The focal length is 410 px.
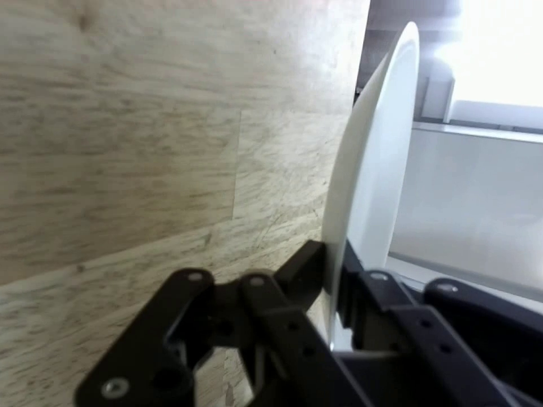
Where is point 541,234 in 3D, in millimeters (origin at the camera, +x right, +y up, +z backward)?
(636, -73, -1026)

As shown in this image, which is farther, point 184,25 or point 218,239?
point 218,239

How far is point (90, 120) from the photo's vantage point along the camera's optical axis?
0.153 m

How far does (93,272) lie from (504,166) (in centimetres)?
110.3

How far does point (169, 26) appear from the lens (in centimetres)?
17.4

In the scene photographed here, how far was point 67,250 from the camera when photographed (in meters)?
0.157

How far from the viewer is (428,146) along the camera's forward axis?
1.151 m

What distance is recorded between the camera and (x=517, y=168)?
1.044 metres

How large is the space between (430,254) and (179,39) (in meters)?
1.111

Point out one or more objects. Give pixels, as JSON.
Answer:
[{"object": "plate", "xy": [371, 170]}]

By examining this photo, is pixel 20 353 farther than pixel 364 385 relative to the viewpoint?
Yes

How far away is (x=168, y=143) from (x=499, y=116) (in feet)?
3.769

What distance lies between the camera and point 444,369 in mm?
82

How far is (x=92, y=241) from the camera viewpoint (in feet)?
0.545

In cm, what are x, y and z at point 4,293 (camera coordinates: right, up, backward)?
(-9.4, -3.2, -14.1)

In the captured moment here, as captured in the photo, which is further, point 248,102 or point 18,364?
point 248,102

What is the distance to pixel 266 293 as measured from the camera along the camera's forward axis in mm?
119

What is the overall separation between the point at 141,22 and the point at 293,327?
0.431 ft
